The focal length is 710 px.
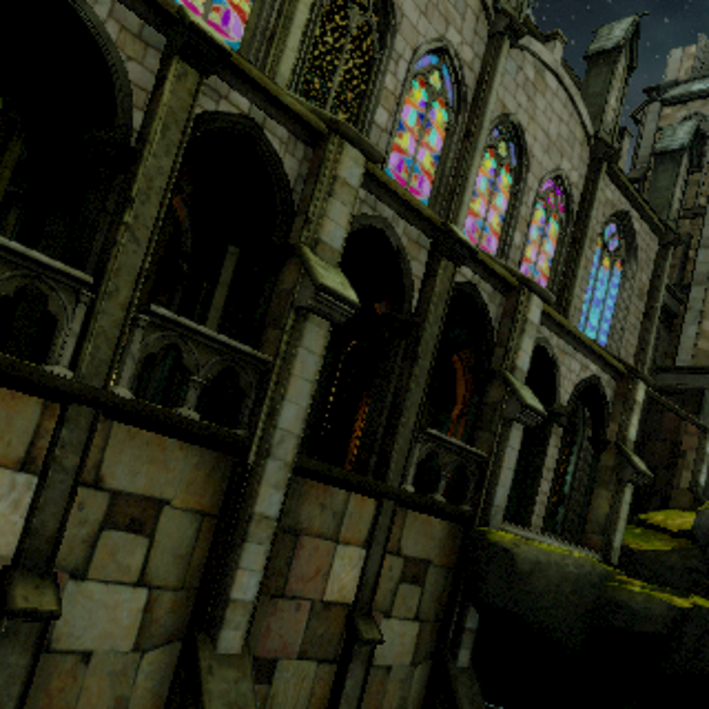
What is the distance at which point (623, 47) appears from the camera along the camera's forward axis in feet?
81.3

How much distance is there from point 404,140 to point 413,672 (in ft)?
80.2

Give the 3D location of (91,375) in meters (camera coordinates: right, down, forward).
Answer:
(-3.39, 0.34, 9.73)

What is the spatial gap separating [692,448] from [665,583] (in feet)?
23.2

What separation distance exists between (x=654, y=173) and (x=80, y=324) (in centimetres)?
2592

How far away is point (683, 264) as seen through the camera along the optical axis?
101 ft

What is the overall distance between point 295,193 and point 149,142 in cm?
280

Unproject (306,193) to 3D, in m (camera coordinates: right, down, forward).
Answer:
(-0.73, -2.58, 12.44)

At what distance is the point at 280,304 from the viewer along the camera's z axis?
11.9 meters

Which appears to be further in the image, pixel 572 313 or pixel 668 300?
pixel 668 300

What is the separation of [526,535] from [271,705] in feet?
23.8

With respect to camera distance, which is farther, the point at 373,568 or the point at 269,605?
the point at 373,568

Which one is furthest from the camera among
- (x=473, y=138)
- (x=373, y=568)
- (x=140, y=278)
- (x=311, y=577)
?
(x=473, y=138)

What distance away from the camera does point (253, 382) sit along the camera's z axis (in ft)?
37.2

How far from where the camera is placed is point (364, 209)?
44.5ft

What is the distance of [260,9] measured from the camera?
51.1 ft

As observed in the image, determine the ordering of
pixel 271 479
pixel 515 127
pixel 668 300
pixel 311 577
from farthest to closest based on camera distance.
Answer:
pixel 668 300 > pixel 515 127 > pixel 311 577 > pixel 271 479

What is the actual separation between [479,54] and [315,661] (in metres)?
16.2

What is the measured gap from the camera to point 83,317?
9670 millimetres

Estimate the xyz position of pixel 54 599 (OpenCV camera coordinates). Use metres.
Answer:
(-3.73, 3.11, 8.96)

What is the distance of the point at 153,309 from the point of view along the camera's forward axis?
400 inches

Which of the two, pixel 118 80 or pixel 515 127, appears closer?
pixel 118 80

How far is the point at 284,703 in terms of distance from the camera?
11702 millimetres
